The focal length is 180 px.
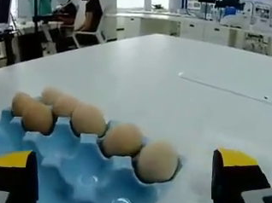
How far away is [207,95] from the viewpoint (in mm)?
382

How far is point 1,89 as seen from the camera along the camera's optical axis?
35.0 centimetres

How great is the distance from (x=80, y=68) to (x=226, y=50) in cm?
72.3

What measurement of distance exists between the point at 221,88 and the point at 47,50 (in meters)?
2.088

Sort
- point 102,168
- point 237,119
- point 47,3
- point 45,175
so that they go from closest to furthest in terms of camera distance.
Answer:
1. point 45,175
2. point 102,168
3. point 237,119
4. point 47,3

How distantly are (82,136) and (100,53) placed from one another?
52.5 centimetres

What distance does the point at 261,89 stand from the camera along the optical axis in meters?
0.411

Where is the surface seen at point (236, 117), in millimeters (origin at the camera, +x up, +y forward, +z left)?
(-37, 303, -188)

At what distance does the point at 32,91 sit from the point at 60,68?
0.157 meters

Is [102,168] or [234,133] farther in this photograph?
[234,133]

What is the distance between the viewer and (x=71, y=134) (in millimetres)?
206

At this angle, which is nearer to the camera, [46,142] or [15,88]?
[46,142]

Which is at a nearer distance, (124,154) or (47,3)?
(124,154)

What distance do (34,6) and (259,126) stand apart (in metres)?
1.930

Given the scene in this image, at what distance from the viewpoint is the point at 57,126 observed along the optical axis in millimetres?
207

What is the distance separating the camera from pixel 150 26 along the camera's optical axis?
3186 millimetres

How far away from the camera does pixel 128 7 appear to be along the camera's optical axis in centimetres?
537.4

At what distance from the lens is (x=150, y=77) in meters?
0.459

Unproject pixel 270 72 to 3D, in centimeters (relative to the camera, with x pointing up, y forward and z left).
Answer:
(8.4, 54.1, -51.3)

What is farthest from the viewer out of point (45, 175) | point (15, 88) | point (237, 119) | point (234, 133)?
point (15, 88)

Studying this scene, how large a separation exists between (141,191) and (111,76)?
348 mm

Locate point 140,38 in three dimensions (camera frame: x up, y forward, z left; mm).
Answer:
(346, 958, -28)

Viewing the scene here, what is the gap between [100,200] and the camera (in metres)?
0.133
